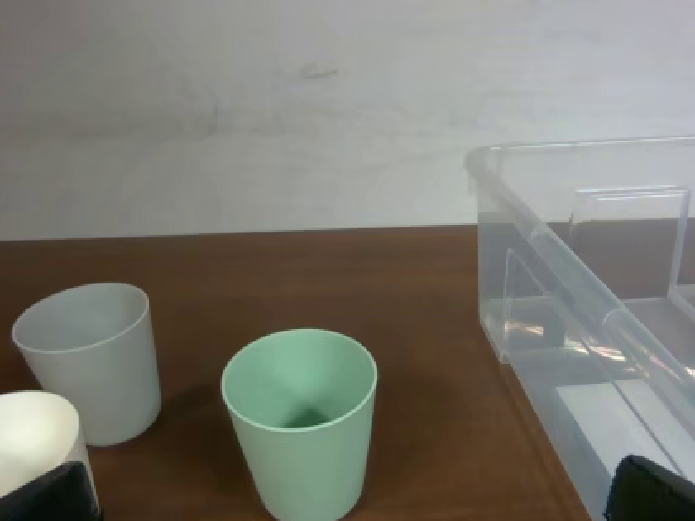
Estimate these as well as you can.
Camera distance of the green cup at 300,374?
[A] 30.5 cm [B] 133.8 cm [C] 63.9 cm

A

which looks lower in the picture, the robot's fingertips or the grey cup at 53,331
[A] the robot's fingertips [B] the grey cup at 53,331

A

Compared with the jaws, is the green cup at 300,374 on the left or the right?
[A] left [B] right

A

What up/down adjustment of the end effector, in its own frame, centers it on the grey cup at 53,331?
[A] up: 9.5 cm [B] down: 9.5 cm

B

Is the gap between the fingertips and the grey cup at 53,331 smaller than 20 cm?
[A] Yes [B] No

B

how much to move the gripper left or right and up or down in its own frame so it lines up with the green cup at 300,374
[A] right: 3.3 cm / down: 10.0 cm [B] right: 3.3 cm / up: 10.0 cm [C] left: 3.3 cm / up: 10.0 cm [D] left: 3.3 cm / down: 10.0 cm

D

